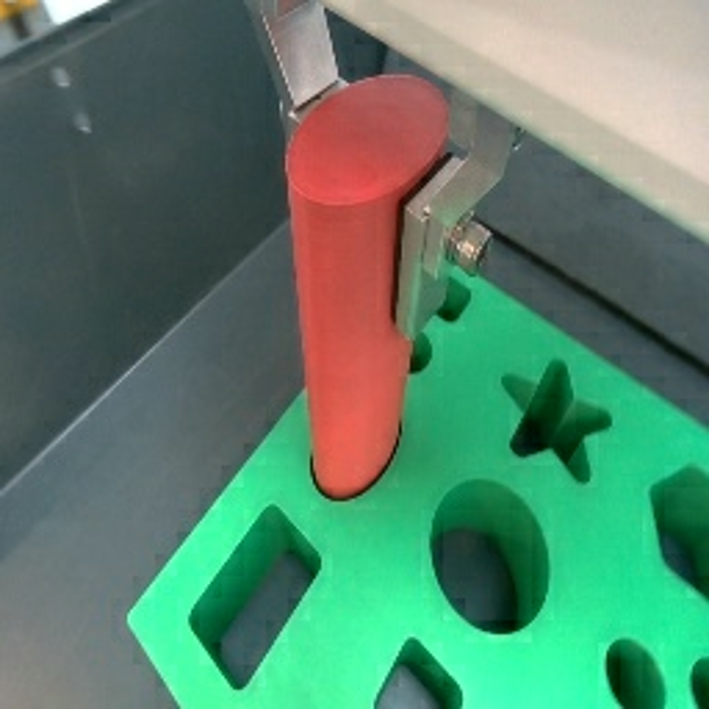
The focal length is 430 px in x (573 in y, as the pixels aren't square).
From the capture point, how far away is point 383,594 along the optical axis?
0.590 ft

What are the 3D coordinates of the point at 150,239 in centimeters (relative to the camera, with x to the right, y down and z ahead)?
(-13.3, -5.9, 29.3)

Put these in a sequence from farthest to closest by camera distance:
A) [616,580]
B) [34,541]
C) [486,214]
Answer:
1. [486,214]
2. [34,541]
3. [616,580]

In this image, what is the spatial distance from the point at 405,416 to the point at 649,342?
21.8 centimetres

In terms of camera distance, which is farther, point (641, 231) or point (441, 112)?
point (641, 231)

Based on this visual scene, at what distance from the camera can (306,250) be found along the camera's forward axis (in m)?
0.12

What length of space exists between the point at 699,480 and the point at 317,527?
0.19 metres

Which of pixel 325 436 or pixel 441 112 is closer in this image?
pixel 441 112

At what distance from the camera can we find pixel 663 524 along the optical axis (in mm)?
235

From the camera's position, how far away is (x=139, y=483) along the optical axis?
0.891 feet

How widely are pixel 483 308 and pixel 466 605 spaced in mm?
125

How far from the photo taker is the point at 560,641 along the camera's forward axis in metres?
0.18

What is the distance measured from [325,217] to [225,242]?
0.26 metres

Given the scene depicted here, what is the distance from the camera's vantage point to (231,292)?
0.34 metres

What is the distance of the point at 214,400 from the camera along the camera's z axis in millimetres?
298

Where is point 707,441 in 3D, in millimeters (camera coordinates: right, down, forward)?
(183, 33, 217)

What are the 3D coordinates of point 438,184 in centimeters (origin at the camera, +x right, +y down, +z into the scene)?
(2.3, -3.2, 10.8)

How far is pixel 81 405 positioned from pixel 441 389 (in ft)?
0.79

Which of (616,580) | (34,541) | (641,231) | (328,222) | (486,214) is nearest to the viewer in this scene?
(328,222)

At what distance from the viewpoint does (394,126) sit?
11.5 cm

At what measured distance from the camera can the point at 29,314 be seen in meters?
0.25

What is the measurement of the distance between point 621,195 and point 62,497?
1.351 feet
